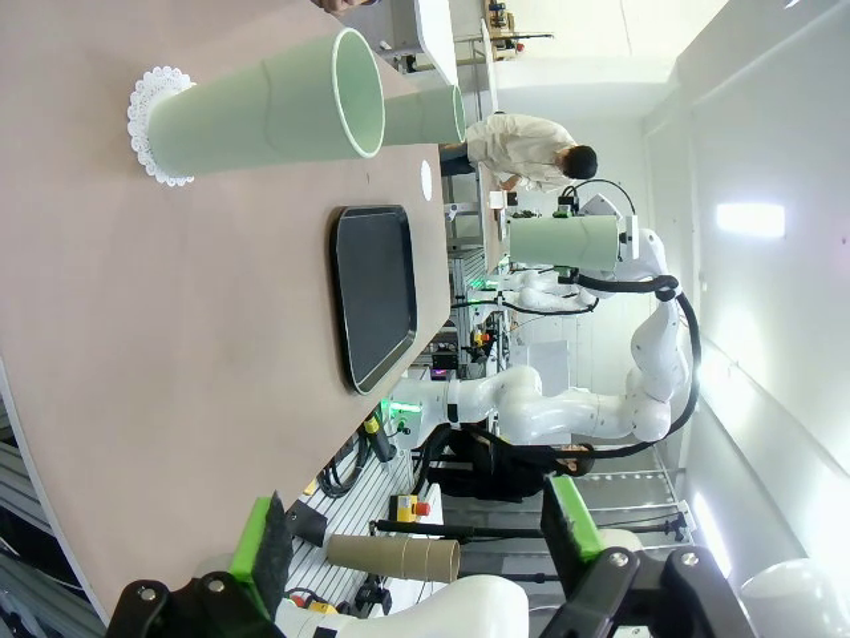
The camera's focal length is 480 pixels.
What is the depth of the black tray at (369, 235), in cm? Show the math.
True size ≈ 26.1 cm
Edge pixels: (367, 206), (381, 376)
Apparent size = √((381 - 367)² + (376 - 206)²) = 171 px
Distance from the camera = focal length · true size / apparent size = 480 · 26.1 / 171 = 73.3 cm
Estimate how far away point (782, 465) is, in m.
2.27
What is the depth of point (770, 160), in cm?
234.3
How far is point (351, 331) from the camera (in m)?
0.63
